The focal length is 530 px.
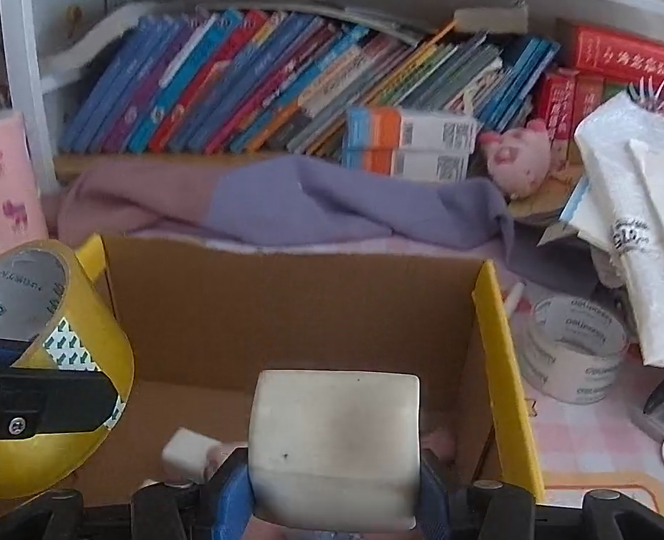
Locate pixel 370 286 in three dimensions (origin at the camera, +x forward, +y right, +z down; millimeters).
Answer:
(307, 22, 9)

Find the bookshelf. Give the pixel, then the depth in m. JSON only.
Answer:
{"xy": [277, 86], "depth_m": 0.641}

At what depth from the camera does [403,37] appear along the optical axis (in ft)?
1.930

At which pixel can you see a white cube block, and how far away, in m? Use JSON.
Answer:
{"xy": [334, 441], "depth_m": 0.134}

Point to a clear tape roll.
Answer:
(575, 348)

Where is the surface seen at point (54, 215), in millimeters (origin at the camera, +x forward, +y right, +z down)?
(558, -316, -70)

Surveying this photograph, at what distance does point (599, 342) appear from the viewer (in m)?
0.396

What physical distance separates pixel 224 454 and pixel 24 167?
0.400m

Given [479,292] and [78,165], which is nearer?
[479,292]

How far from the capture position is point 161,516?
0.080 meters

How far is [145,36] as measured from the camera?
0.626 meters

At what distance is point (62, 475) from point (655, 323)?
359 millimetres

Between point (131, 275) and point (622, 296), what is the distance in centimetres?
40.2

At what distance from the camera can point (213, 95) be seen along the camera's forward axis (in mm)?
653

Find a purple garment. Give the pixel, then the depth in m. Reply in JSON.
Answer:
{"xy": [320, 201], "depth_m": 0.575}

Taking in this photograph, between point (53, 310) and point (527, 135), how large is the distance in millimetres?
529

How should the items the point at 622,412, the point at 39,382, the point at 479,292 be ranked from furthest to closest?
the point at 622,412 → the point at 479,292 → the point at 39,382

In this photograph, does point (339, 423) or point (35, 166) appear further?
point (35, 166)

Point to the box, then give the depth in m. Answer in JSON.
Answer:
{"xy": [499, 359], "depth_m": 0.230}

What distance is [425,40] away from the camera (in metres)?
0.601

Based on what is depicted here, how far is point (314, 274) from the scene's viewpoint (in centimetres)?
30.8

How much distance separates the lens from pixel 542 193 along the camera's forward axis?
1.865 feet
